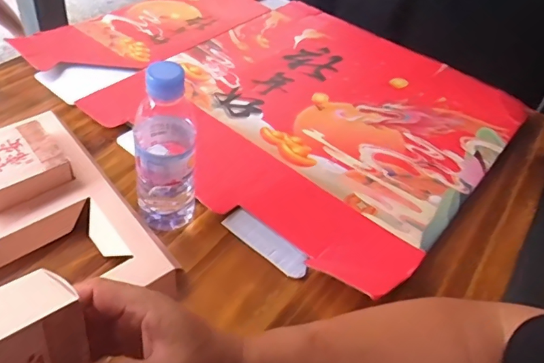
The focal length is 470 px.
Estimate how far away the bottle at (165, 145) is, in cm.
43.6
